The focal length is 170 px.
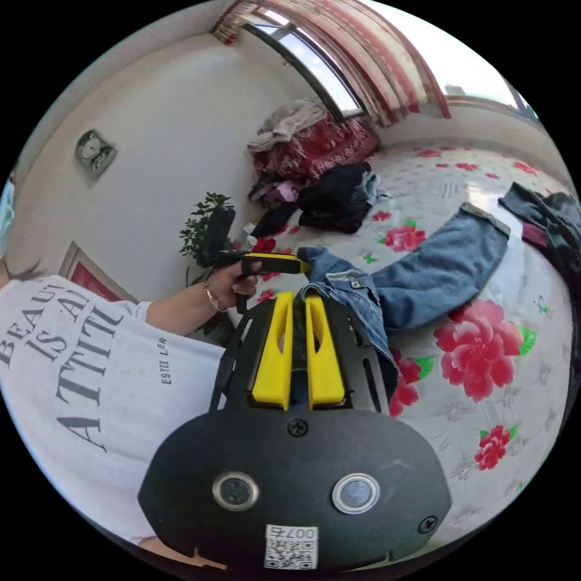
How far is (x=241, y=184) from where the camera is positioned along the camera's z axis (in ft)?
3.612

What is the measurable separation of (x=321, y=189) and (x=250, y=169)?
0.855m

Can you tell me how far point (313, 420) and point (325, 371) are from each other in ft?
0.078

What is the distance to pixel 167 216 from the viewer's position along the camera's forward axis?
94.5 centimetres

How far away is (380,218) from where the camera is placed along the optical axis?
0.544 metres

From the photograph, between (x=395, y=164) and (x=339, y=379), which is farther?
(x=395, y=164)

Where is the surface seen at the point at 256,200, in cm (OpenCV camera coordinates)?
(-26.8, -73.0, 115.5)

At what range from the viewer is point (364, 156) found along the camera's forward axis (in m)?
1.009

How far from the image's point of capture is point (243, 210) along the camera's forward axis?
1193 mm

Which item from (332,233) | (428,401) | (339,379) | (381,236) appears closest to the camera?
(339,379)

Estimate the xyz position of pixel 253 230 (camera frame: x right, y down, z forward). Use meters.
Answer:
(-0.265, -0.450, 1.089)

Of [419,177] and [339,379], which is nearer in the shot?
[339,379]

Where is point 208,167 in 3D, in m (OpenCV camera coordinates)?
(-0.607, -0.940, 0.934)

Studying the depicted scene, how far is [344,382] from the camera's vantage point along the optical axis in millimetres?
63

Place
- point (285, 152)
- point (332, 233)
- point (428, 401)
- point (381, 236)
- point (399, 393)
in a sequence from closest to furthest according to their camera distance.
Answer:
point (428, 401) < point (399, 393) < point (381, 236) < point (332, 233) < point (285, 152)

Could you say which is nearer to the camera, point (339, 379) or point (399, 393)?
point (339, 379)

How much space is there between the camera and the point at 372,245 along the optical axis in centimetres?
49.4

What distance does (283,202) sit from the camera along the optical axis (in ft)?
3.342

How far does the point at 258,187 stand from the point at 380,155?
3.166ft

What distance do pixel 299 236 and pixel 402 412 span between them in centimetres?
77.1

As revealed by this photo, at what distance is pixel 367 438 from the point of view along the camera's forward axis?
0.129 feet

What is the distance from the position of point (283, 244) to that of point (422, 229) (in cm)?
61.0

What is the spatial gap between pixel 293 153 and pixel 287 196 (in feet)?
0.949
